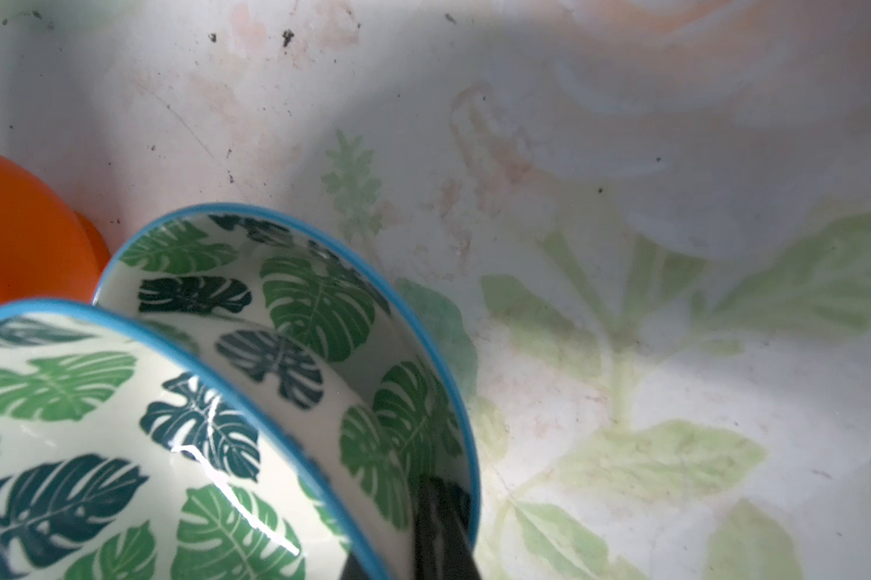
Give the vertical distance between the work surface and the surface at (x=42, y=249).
It's 3.9 centimeters up.
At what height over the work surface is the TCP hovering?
The tips are 5.4 centimeters up.
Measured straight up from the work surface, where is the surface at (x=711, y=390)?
Its height is 0.0 centimeters.
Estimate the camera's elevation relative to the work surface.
It's 13.3 centimeters up.
